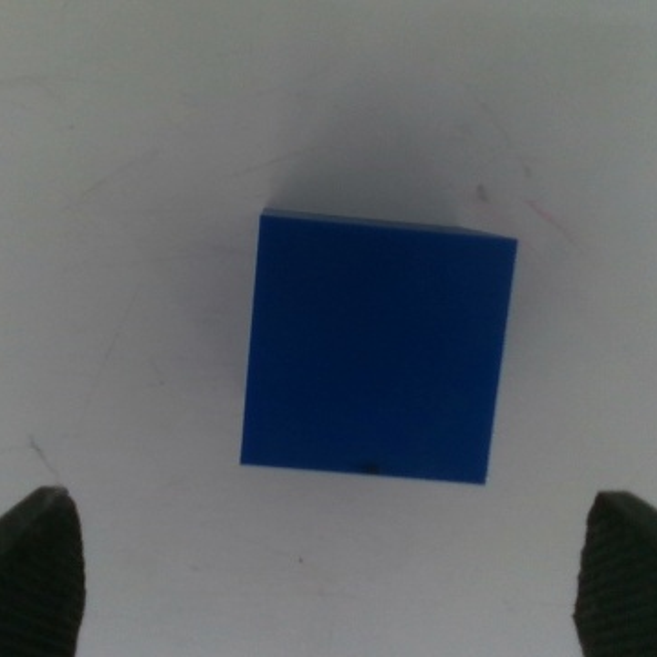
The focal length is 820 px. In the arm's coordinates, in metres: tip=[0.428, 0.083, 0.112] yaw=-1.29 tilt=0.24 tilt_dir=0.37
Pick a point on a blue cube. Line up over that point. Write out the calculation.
Blue cube: pixel (378, 347)
Spot straight below the gripper: (327, 451)
Error right in the picture ≈ 0.010 m
Error up in the picture ≈ 0.022 m
Picture right, in the arm's axes = (cos(yaw), sin(yaw)) = (cos(-1.29), sin(-1.29)) = (0.277, -0.961)
Picture up, in the arm's axes = (-sin(yaw), cos(yaw)) = (0.961, 0.277)
Move = error right · picture right + error up · picture up = 0.010 · (0.277, -0.961) + 0.022 · (0.961, 0.277) = (0.024, -0.004) m
New position = tip + move = (0.428, 0.083) + (0.024, -0.004) = (0.452, 0.079) m
Length of the move = √(0.024² + (-0.004)²) = 0.024 m
Already lined up (within 0.02 m)? 0.024 ≥ 0.02, so no
